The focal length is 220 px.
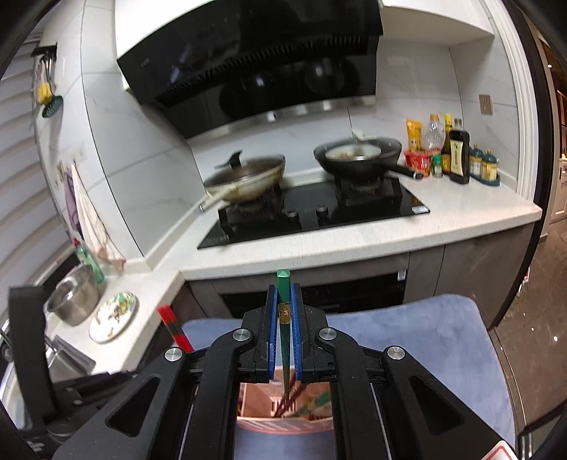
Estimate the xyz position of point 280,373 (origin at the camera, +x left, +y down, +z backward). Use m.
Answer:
(0.005, 0.160, -0.225)

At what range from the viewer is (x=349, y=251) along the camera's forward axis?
526mm

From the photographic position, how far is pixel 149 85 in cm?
53.3

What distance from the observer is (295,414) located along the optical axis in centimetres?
16.8

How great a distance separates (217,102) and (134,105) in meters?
0.349

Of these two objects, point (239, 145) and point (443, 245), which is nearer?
point (443, 245)

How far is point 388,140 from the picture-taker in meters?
0.686

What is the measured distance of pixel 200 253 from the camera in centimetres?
67.6

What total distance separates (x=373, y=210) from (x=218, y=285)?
1.752 ft

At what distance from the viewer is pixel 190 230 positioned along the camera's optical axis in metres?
0.877

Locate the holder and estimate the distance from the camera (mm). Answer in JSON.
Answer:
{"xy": [283, 420], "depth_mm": 167}

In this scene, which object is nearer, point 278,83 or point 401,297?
point 401,297

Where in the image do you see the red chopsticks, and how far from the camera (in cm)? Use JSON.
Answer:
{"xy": [174, 325], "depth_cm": 20.9}

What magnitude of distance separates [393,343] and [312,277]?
0.303 metres

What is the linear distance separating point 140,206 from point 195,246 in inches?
9.95

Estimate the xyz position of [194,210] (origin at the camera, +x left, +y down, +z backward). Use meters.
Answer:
(0.428, -0.130, -0.970)

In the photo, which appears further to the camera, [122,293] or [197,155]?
[197,155]

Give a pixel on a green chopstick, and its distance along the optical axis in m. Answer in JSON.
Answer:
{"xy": [283, 283], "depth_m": 0.118}

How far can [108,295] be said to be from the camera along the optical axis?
1.903 feet

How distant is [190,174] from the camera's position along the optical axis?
3.223ft
